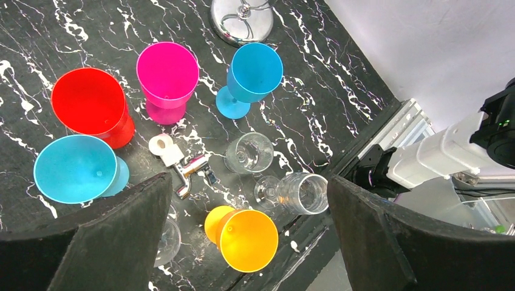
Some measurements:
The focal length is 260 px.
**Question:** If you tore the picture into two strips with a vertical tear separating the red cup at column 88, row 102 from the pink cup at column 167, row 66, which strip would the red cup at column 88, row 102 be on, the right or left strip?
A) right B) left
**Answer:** B

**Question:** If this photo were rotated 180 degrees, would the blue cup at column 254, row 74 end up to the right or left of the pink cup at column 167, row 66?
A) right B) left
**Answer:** B

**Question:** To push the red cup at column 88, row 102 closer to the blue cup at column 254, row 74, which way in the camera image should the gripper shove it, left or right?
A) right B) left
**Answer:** A

